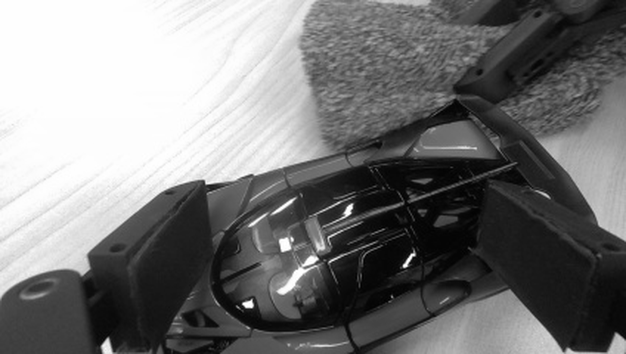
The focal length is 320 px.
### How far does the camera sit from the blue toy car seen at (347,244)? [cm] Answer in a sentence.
Its depth is about 8.9 cm.

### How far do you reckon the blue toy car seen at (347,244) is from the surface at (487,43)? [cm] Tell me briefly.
Roughly 10.3 cm in a straight line.

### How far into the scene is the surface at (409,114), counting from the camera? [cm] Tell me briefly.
Roughly 12.5 cm.

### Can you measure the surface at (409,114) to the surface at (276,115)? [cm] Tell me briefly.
Straight line: 6.5 cm.

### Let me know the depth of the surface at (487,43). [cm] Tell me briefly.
12.9 cm.

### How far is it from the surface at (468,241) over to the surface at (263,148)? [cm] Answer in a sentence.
I'd say 9.2 cm.

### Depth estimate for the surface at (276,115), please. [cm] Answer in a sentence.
I'd say 15.8 cm.

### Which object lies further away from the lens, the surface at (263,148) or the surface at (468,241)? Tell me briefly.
The surface at (263,148).

